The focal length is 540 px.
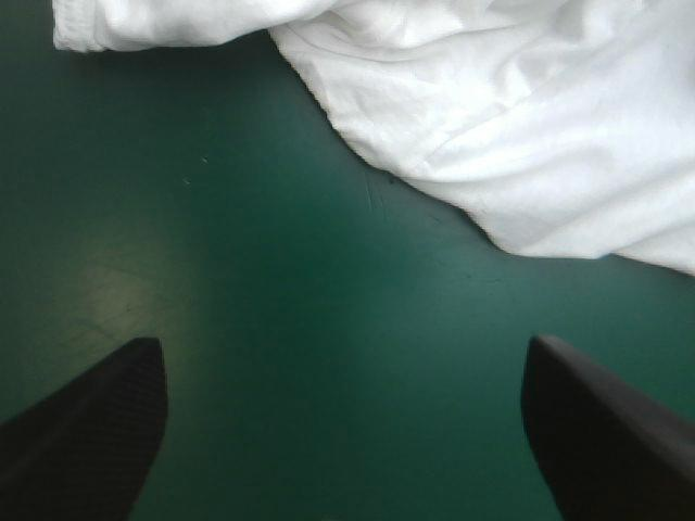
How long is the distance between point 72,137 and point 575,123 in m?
0.233

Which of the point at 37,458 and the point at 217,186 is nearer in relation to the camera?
the point at 37,458

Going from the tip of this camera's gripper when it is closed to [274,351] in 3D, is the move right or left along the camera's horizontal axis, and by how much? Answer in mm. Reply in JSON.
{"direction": "left", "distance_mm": 36}

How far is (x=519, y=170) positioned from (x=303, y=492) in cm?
18.7

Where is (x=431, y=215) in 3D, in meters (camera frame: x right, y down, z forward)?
(0.042, -0.009, 0.257)

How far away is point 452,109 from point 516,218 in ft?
0.193

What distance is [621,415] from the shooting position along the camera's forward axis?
0.277ft

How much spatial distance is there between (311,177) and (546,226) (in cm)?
11.3

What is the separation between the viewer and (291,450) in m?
0.265

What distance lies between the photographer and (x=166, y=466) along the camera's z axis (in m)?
0.265

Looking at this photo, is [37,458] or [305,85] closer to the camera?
[37,458]

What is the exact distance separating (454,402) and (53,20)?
26.1 cm

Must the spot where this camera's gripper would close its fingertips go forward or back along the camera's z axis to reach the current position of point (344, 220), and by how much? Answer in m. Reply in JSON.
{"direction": "forward", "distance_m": 0.137}

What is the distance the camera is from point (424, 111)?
0.241m

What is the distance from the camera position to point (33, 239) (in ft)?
0.842

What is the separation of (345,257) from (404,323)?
0.142 feet

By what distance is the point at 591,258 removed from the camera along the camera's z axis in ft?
0.845

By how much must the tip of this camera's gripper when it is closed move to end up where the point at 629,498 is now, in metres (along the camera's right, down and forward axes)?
(0.041, 0.008, -0.040)

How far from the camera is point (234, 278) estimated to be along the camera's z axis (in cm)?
25.9

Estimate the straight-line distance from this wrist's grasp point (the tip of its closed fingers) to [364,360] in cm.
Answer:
14.5

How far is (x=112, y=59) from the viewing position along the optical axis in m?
0.251

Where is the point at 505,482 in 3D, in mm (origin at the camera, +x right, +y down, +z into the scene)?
(79, 123, 267)

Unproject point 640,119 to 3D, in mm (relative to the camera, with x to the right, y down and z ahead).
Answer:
(136, -52, 249)

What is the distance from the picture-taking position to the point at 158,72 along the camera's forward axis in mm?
251
